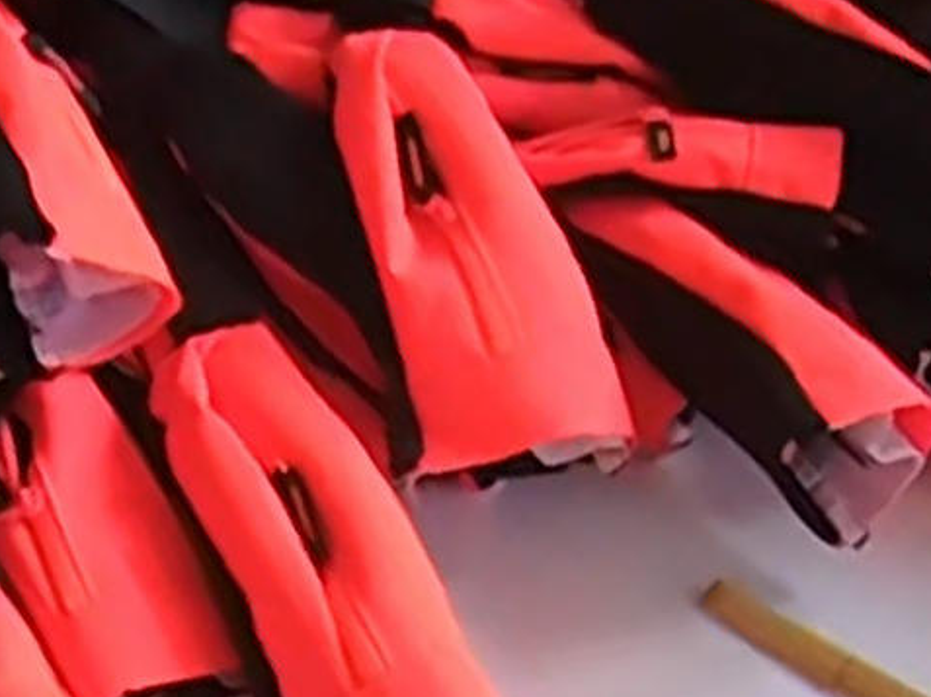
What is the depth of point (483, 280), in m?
0.646
